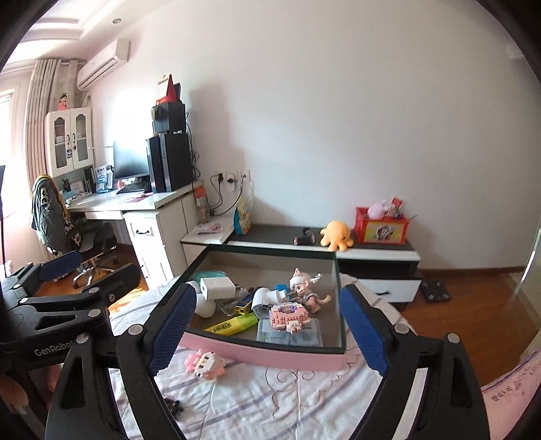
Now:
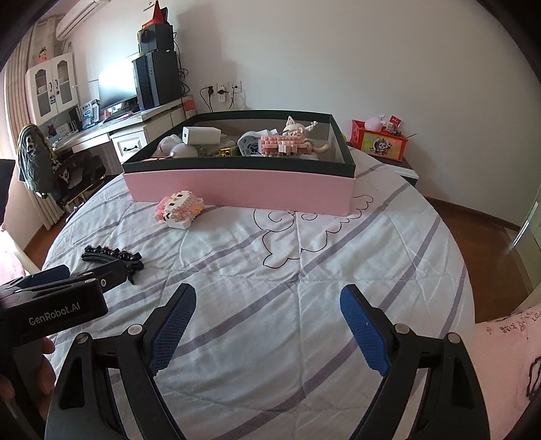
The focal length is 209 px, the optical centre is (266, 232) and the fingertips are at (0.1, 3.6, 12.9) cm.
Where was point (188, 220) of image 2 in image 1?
[215, 378]
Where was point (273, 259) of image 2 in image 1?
[280, 412]
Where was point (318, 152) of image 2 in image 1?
[321, 304]
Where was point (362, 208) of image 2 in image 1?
[352, 362]
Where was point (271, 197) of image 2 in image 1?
[279, 363]
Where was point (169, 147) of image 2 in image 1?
[191, 296]
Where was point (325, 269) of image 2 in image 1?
[315, 420]
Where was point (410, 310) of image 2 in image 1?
out of view
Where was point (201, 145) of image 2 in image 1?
[219, 299]
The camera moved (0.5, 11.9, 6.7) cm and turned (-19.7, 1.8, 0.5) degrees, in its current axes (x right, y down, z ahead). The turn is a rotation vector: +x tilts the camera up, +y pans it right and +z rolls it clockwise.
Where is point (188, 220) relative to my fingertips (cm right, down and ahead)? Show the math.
Same point in image 1: (215, 378)
Lens distortion: too large to triangulate
Depth ≈ 19.5 cm
Right of the camera ≈ -7.7 cm
Down from the camera ≈ -1.2 cm
From the fingertips = (right, down, depth) - fingertips = (-7.7, -1.2, 19.5) - (0.1, 3.6, 12.9) = (-7.8, -4.8, 6.6) cm
Between the fingers? no
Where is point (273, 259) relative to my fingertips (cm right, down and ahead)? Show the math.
Same point in image 1: (280, 412)
Lens distortion: too large to triangulate
Depth ≈ 17.3 cm
Right of the camera = (x - centre x) * depth / focal length = (273 - 266) * 17.3 / 209 = 0.6 cm
Down from the camera = (y - centre y) * depth / focal length = (259 - 232) * 17.3 / 209 = 2.2 cm
From the fingertips = (right, down, depth) - fingertips = (0.6, 2.2, 17.3) - (0.1, 3.6, 12.9) = (0.5, -1.4, 4.4) cm
Between the fingers? no
